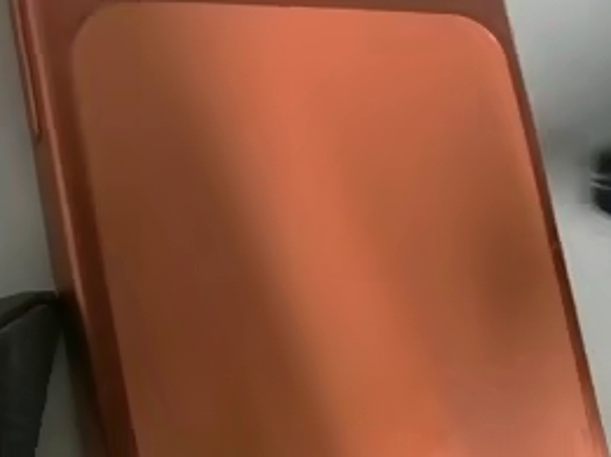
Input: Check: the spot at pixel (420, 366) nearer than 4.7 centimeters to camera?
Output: No.
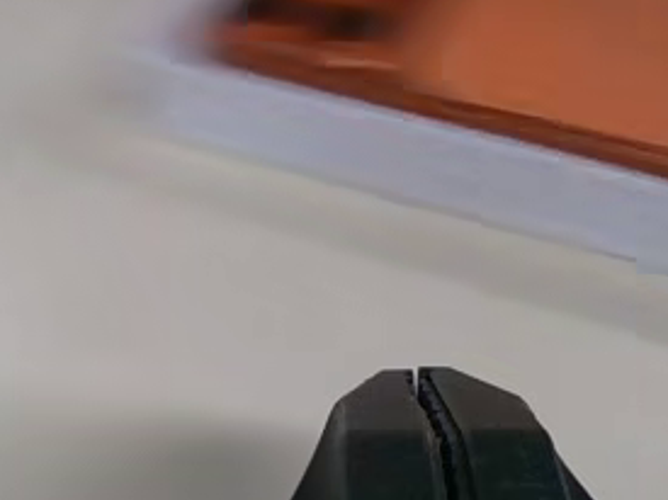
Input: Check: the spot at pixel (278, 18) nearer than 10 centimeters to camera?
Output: No.
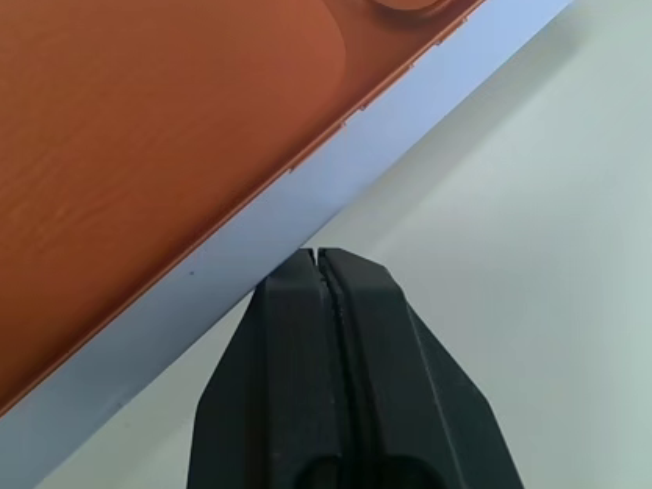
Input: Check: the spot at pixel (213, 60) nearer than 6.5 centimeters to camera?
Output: No.
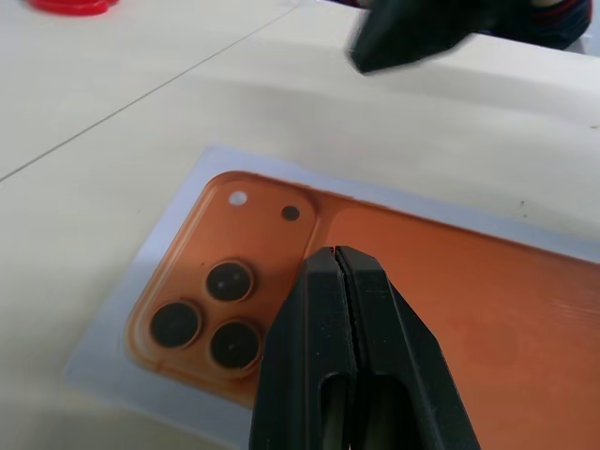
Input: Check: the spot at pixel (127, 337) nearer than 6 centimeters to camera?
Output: No.
